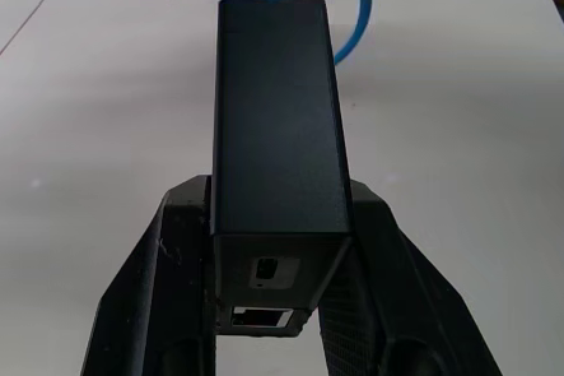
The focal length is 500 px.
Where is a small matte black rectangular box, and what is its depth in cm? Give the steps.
Location: (282, 198)
Opposite edges: (214, 166), (346, 166)
Size in the image = 346 - 214 = 132 px
Real size ~ 1.8 cm
Distance = focal length * real size / size in the image = 500 * 1.8 / 132 = 6.8 cm
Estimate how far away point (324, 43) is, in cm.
8.2
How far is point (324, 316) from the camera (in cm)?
8.6
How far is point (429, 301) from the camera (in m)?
0.06
